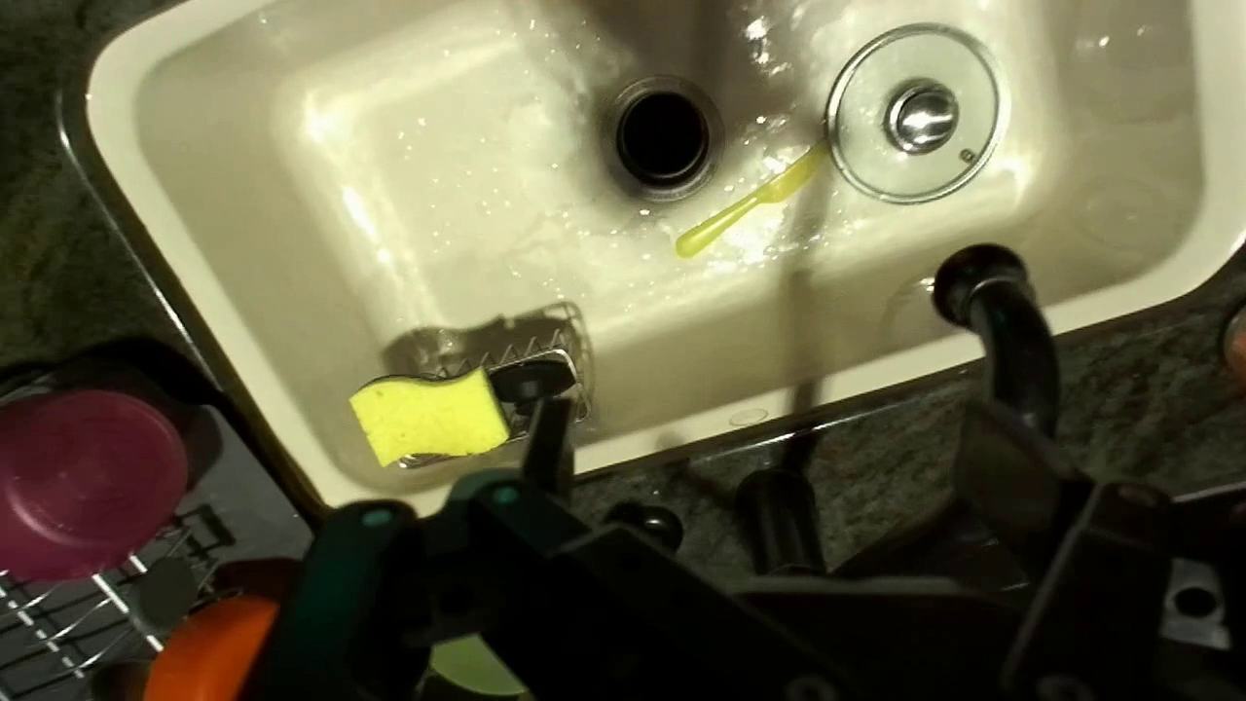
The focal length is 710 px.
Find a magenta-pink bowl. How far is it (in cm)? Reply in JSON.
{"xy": [88, 483], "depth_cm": 41.2}
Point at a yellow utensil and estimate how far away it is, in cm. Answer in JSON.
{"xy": [750, 207], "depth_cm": 67.8}
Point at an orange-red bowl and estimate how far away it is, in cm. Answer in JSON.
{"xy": [209, 652], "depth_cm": 46.5}
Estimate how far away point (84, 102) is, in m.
0.48
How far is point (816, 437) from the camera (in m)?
0.53
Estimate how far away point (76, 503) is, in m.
0.41
